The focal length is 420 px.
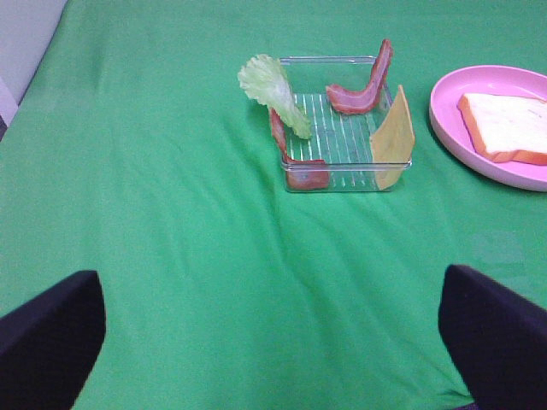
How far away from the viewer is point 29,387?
86 mm

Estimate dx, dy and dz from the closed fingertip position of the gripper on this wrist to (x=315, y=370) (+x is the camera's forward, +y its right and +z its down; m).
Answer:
(0.222, 0.036, 0.117)

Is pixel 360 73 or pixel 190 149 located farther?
pixel 360 73

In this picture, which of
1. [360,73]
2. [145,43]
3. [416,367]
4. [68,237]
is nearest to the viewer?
[416,367]

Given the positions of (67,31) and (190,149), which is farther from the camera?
(67,31)

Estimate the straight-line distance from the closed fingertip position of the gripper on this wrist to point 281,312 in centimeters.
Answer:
26.4

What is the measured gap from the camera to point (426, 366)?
1.137ft

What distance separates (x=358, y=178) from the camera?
0.445 metres

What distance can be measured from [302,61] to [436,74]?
0.650 ft

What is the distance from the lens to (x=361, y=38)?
0.657 metres

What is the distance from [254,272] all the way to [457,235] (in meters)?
0.209

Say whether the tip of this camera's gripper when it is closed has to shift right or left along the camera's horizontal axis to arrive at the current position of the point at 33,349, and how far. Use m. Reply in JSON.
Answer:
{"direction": "left", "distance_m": 0.049}

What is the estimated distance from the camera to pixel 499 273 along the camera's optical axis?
0.401 m

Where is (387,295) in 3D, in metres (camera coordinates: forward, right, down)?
(0.385, 0.105, 0.099)

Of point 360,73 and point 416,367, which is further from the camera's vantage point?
point 360,73

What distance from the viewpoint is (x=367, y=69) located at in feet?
1.812

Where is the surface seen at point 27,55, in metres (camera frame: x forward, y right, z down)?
(0.574, -0.328, -0.175)

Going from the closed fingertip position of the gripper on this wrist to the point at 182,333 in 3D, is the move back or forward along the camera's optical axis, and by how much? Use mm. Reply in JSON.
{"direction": "forward", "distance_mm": 239}

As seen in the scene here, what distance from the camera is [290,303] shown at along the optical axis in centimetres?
37.8

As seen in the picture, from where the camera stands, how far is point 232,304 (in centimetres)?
37.7

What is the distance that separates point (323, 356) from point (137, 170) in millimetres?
281

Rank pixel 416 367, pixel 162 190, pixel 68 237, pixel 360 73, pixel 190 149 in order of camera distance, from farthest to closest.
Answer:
pixel 360 73 → pixel 190 149 → pixel 162 190 → pixel 68 237 → pixel 416 367

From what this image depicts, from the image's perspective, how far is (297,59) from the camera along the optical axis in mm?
547

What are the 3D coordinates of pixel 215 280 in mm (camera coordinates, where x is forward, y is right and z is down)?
(391, -52, 88)

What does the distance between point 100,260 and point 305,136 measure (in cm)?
25.9

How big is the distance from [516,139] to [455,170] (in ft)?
0.239

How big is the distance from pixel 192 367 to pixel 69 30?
55.5 centimetres
